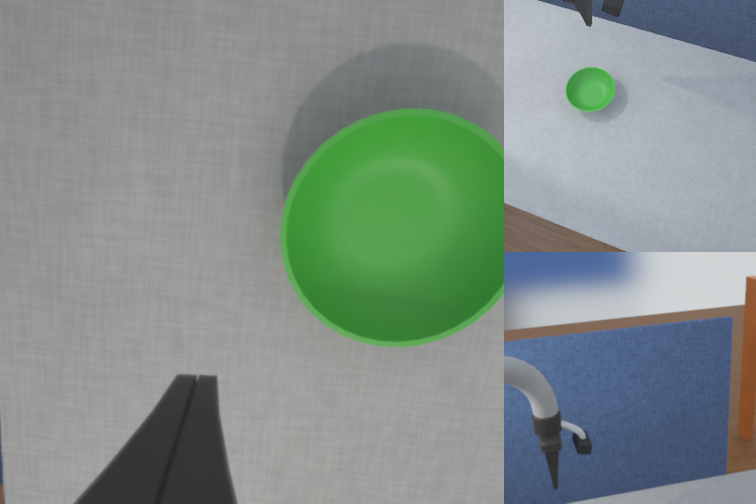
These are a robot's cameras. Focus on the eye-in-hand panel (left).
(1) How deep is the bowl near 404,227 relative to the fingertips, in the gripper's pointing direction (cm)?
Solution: 14.9 centimetres.
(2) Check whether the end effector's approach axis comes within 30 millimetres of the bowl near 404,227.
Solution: No.
